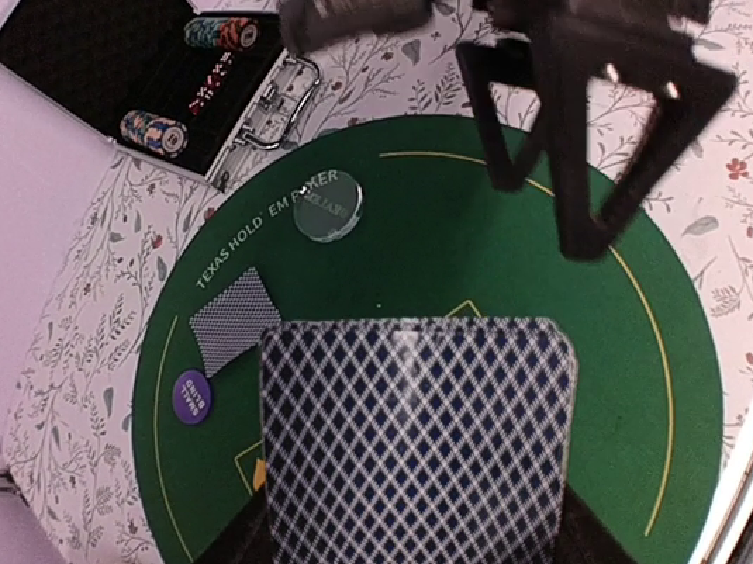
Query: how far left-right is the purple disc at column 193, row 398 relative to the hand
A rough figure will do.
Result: 0.19 m left
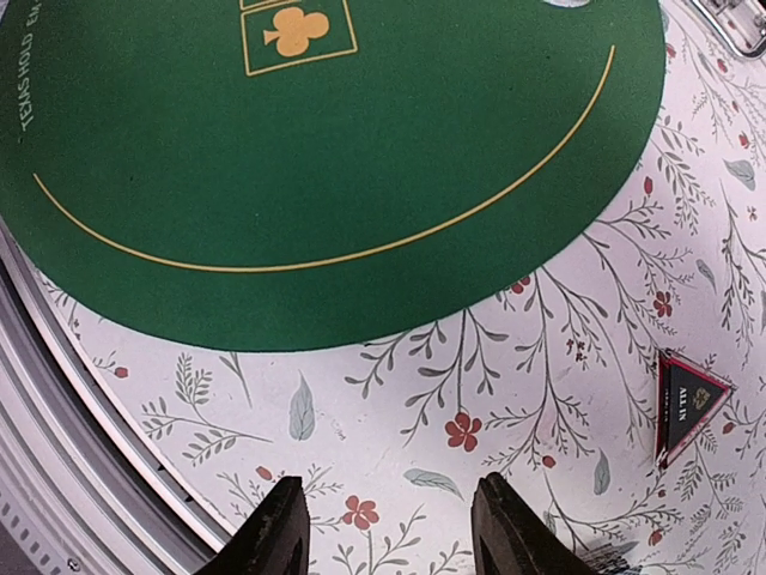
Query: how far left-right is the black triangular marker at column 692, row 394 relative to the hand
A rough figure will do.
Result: 0.16 m right
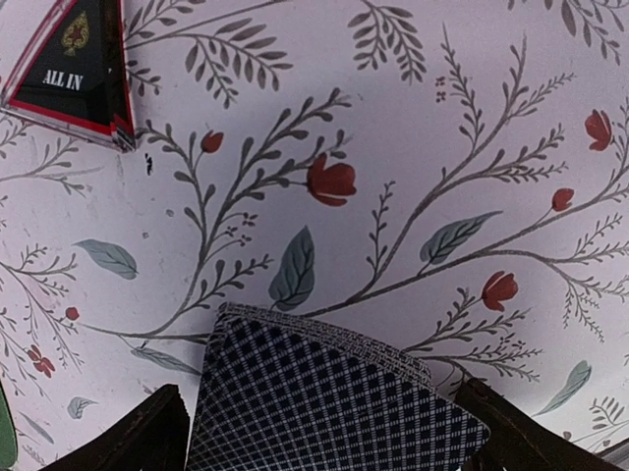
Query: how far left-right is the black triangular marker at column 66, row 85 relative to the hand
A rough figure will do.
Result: 0.08 m left
